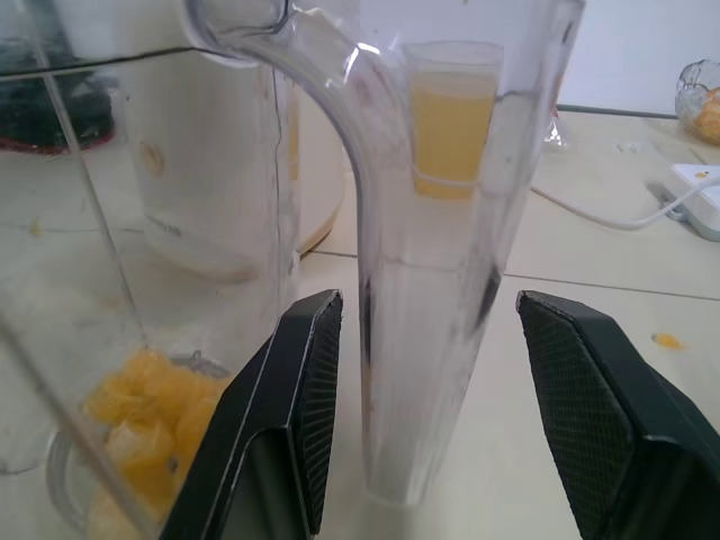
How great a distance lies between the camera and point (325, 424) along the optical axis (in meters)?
0.075

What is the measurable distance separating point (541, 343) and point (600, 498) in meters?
0.030

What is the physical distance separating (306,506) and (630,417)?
48 mm

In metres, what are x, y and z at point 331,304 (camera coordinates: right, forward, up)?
(-0.005, 0.087, -0.007)

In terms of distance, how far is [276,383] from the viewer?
66 millimetres

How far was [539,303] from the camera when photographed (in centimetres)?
8.8

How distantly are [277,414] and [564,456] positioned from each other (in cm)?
5.2

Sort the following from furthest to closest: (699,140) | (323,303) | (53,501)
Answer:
(699,140)
(53,501)
(323,303)

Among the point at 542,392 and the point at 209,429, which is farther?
the point at 542,392

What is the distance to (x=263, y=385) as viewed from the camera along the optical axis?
0.217 ft

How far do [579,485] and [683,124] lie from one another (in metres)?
0.585

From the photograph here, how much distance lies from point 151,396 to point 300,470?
0.116m

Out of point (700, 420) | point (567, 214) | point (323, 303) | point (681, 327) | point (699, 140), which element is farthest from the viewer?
point (699, 140)

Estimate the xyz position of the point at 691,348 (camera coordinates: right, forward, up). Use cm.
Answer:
(18.5, 24.4, -4.3)

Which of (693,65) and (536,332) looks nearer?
(536,332)

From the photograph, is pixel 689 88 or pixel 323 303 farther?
pixel 689 88

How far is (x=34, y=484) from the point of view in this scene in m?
0.157

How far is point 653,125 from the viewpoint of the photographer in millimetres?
545

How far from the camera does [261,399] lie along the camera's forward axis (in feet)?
0.209

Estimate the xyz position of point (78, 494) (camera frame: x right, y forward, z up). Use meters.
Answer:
(-0.098, 0.153, -0.079)

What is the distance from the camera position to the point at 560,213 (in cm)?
35.9

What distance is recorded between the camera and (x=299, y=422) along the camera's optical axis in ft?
0.204
